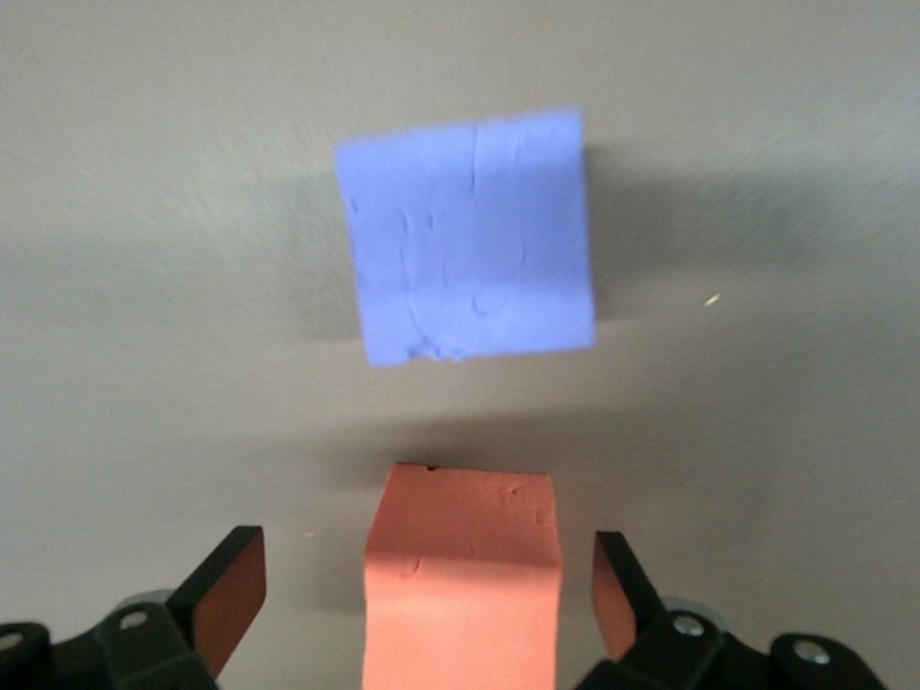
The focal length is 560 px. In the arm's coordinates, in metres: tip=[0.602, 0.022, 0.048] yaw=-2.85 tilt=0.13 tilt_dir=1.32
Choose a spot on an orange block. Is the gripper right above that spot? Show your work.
Orange block: pixel (462, 554)
Where the gripper would land: (431, 554)
Offset right in the picture ≈ 0.009 m
Offset up in the picture ≈ -0.001 m
Picture right, in the arm's axes = (cos(yaw), sin(yaw)) = (cos(-2.85), sin(-2.85)) = (-0.958, -0.287)
Picture up, in the arm's axes = (-sin(yaw), cos(yaw)) = (0.287, -0.958)
Move = offset right · picture right + offset up · picture up = 0.009 · (-0.958, -0.287) + (-0.001) · (0.287, -0.958) = (-0.009, -0.002) m
Target = tip + move = (0.602, 0.022) + (-0.009, -0.002) = (0.593, 0.020) m
Length of the move = √((-0.009)² + (-0.002)²) = 0.009 m
Lined up (within 0.02 m)? 0.009 < 0.02, so yes
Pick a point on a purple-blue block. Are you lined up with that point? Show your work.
Purple-blue block: pixel (467, 214)
Where the gripper would land: (431, 554)
Offset right in the picture ≈ 0.013 m
Offset up in the picture ≈ 0.098 m
Picture right, in the arm's axes = (cos(yaw), sin(yaw)) = (cos(-2.85), sin(-2.85)) = (-0.958, -0.287)
Picture up, in the arm's axes = (-sin(yaw), cos(yaw)) = (0.287, -0.958)
Move = offset right · picture right + offset up · picture up = 0.013 · (-0.958, -0.287) + 0.098 · (0.287, -0.958) = (0.016, -0.098) m
Target = tip + move = (0.602, 0.022) + (0.016, -0.098) = (0.618, -0.076) m
Length of the move = √(0.016² + (-0.098)²) = 0.099 m
Lined up (within 0.02 m)? 0.099 ≥ 0.02, so no
